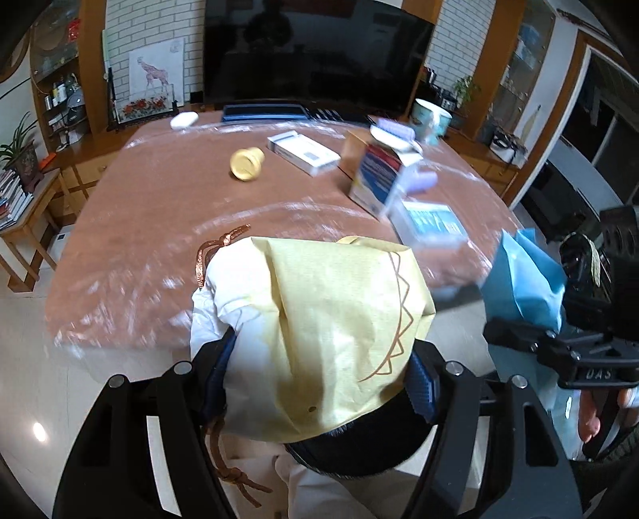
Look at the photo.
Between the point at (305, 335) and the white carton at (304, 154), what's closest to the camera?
point at (305, 335)
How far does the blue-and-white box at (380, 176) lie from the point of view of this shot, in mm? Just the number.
230
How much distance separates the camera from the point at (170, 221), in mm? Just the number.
217
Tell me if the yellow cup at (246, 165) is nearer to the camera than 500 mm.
Yes
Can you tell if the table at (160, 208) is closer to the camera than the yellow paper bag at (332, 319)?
No
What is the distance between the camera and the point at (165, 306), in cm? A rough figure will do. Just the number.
16
